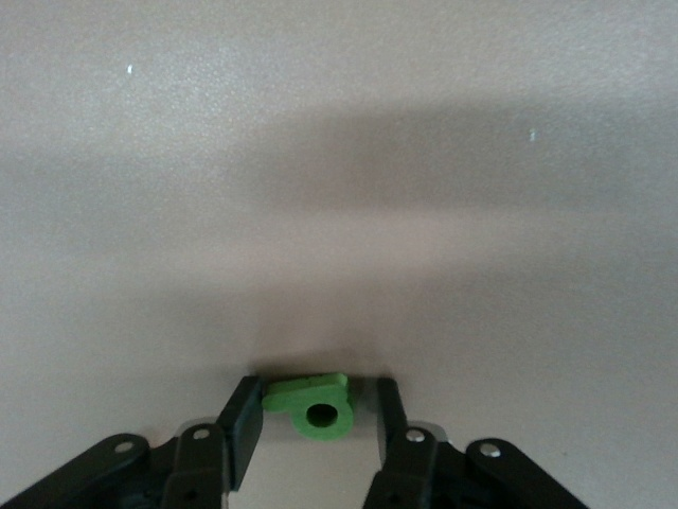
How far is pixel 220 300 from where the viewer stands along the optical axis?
148 millimetres

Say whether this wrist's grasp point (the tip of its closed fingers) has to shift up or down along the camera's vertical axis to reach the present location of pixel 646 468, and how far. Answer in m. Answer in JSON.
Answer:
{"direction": "down", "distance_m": 0.021}

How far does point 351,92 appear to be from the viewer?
12.5cm

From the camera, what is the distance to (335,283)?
0.144 meters

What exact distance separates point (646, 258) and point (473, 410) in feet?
0.266

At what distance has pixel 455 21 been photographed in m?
0.119

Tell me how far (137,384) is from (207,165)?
92mm

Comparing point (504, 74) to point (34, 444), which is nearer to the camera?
point (504, 74)

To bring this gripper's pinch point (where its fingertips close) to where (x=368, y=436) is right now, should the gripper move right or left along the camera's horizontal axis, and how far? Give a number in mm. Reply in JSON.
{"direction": "right", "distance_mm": 21}

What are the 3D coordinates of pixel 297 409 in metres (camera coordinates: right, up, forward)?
(-0.017, -0.055, 0.150)

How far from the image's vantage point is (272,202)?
137 mm

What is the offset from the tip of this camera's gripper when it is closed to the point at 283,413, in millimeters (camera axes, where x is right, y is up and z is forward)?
(-13, 2, -4)

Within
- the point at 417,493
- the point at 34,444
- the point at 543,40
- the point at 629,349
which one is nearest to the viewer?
the point at 417,493

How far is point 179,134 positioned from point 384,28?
7.1 centimetres

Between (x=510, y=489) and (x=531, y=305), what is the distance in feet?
0.225

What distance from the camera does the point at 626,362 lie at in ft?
0.488

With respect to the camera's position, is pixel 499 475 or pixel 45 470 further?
pixel 45 470

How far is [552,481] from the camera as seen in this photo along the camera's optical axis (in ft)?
0.312

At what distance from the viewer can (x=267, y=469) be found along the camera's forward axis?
170mm

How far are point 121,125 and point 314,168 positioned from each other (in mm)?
64

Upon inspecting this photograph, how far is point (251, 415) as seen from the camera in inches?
5.72

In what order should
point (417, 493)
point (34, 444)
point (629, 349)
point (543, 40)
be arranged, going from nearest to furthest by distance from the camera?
point (417, 493) < point (543, 40) < point (629, 349) < point (34, 444)

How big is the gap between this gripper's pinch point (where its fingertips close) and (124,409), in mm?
78

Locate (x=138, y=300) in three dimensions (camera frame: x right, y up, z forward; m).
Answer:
(-0.075, -0.015, 0.150)

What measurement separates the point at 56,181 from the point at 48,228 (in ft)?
0.058

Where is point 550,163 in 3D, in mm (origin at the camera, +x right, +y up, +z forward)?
(66, 30, 129)

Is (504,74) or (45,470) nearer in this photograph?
(504,74)
